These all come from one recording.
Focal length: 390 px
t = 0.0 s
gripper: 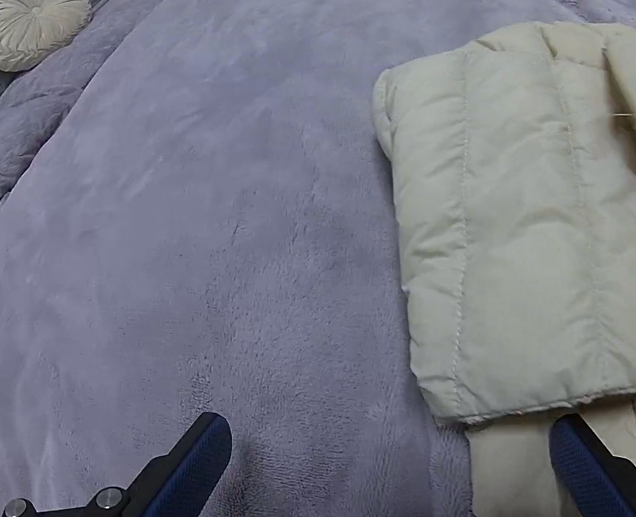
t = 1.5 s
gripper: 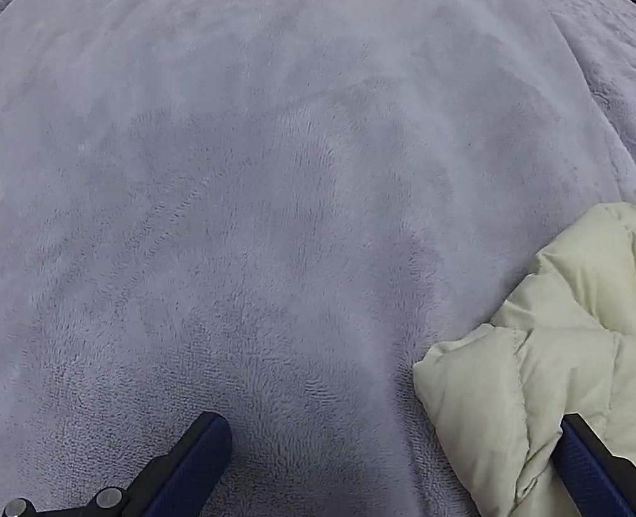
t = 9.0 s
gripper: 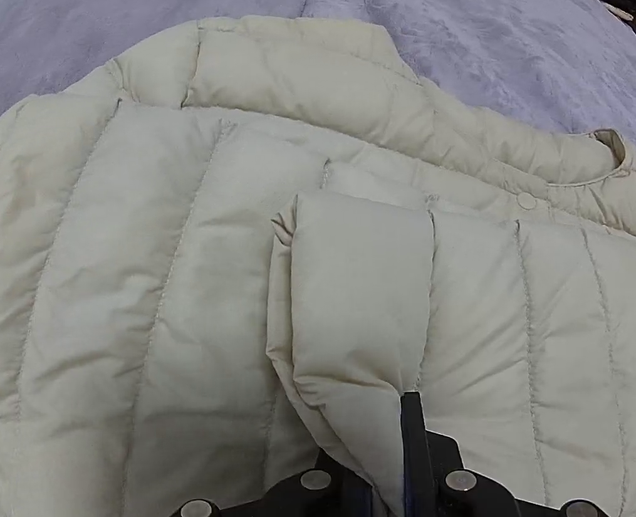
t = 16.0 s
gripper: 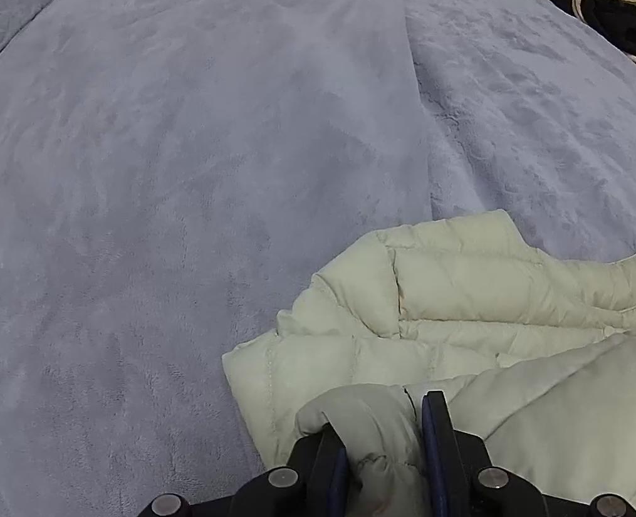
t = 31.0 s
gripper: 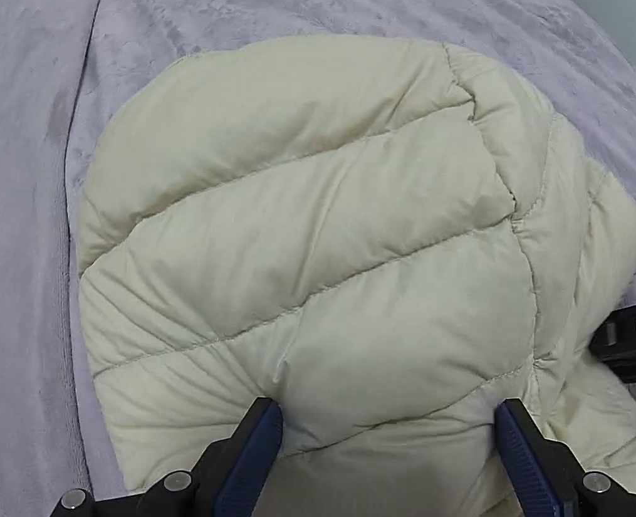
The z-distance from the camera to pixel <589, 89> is three hundred thirty-four millimetres.
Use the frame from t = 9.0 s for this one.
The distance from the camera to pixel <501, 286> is one hundred twenty-five millimetres.
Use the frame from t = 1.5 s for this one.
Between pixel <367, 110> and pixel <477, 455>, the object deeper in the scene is pixel <367, 110>.
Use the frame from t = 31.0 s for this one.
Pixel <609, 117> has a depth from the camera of three hundred twenty millimetres.
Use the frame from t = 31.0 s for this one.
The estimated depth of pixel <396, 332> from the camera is eighty-nine millimetres.
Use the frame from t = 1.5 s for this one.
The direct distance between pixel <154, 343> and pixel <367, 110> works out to one hundred twenty-five millimetres.
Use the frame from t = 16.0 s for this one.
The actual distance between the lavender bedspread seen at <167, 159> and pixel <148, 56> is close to one hundred fifty-nine millimetres.
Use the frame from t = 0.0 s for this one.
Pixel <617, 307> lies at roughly eighty-five millimetres from the camera.
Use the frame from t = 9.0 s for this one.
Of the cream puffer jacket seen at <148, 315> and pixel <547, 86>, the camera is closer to the cream puffer jacket seen at <148, 315>.
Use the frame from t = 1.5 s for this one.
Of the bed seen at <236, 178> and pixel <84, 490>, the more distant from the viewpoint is the bed seen at <236, 178>.
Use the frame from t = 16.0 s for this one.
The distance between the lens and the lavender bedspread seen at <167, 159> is two hundred fifty-nine millimetres.
